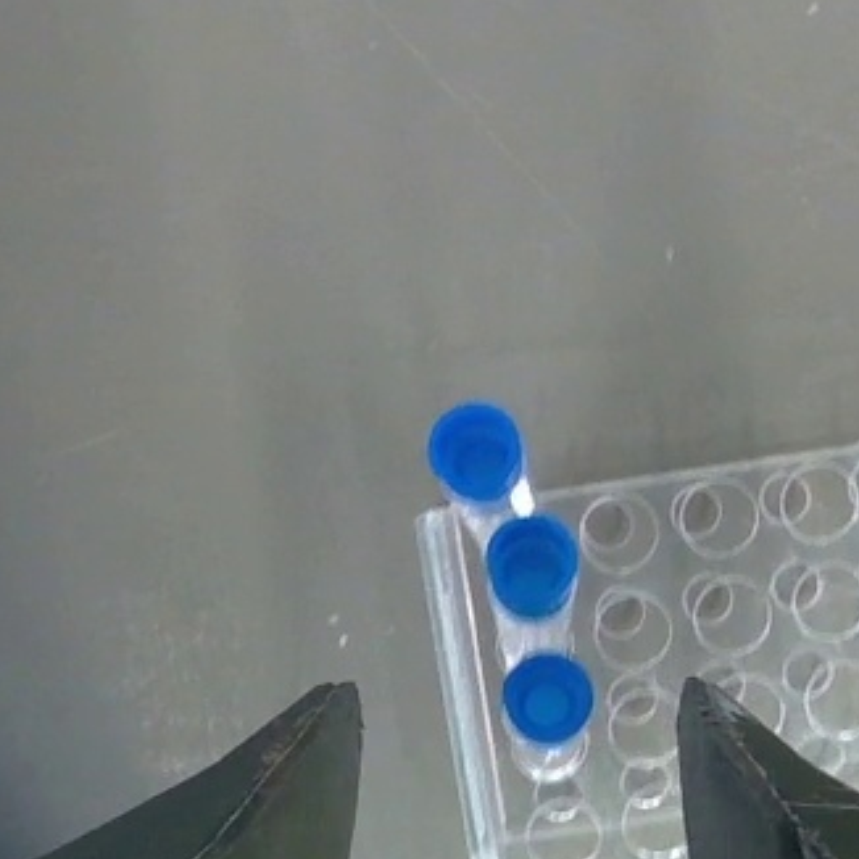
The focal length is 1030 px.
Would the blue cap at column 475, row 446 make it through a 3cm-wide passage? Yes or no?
Yes.
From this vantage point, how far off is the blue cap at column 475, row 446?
I'd estimate 141mm.
